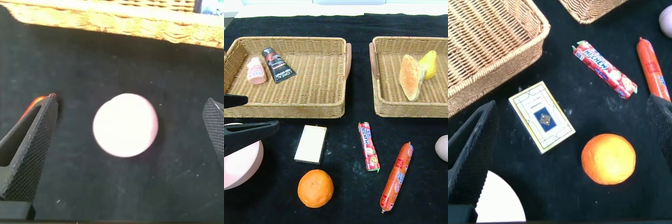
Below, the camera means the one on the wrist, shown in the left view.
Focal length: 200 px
(1) Please give distance of the egg @ <126, 124> from point <124, 165>.
A. 1 centimeter
B. 4 centimeters
C. 2 centimeters
D. 6 centimeters
Solution: D.
(2) Which one is closer to the lens, point <124, 165> or the egg @ <126, 124>, in this image?
A. the egg @ <126, 124>
B. point <124, 165>
Solution: A.
(3) Which has the larger depth value, point <44, 94> or point <128, 122>?
A. point <128, 122>
B. point <44, 94>
Solution: B.
(4) How far into the scene is point <114, 107>, counting from the camera?
A. 22 centimeters
B. 13 centimeters
Solution: A.
(5) So how far away from us is point <79, 168> in this picture?
A. 26 centimeters
B. 47 centimeters
Solution: A.
(6) Tell me the distance from the viewpoint to point <97, 106>.
A. 25 centimeters
B. 70 centimeters
C. 15 centimeters
D. 42 centimeters
Solution: A.
